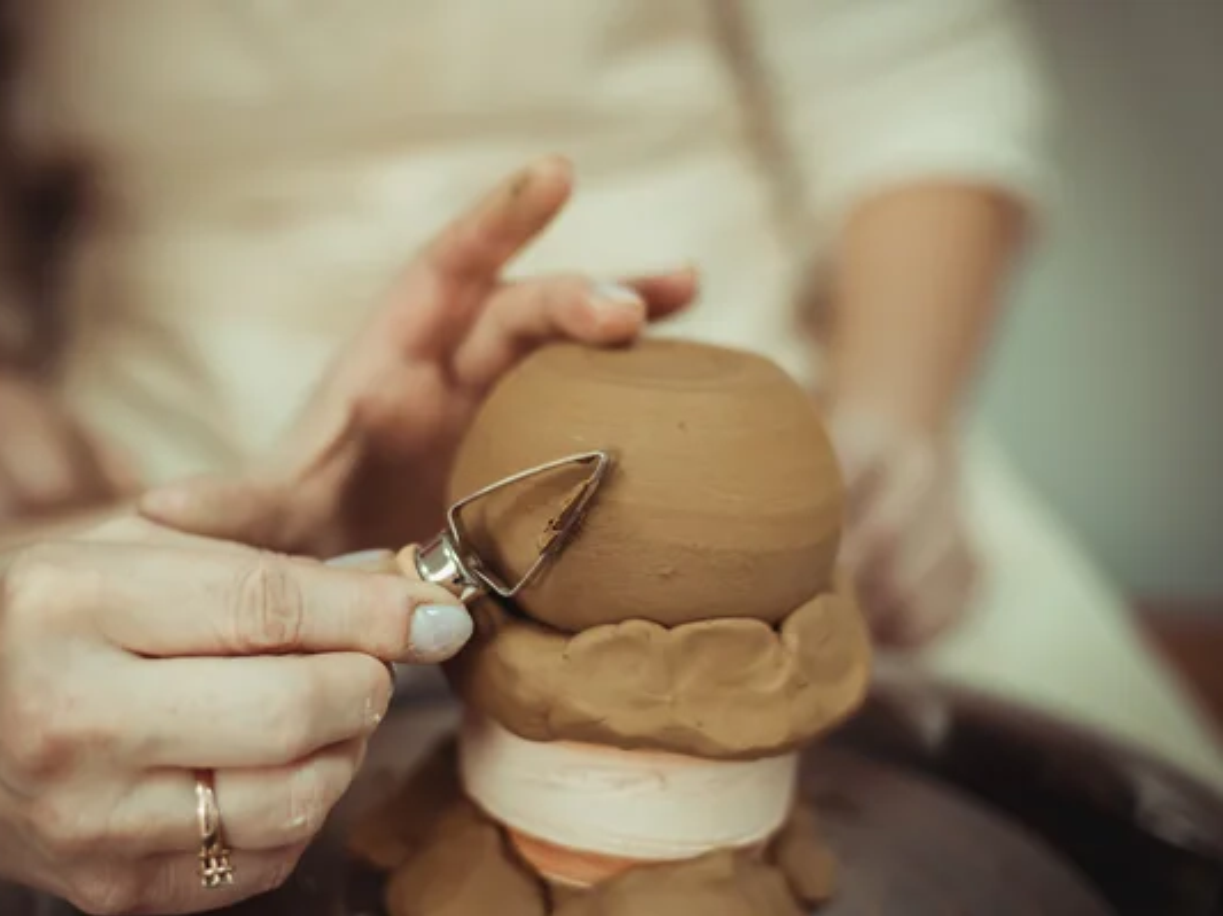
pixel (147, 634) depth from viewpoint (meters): 0.441
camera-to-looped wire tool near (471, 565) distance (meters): 0.472
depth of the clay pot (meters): 0.464
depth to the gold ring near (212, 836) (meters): 0.447
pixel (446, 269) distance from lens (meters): 0.548
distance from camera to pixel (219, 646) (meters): 0.445
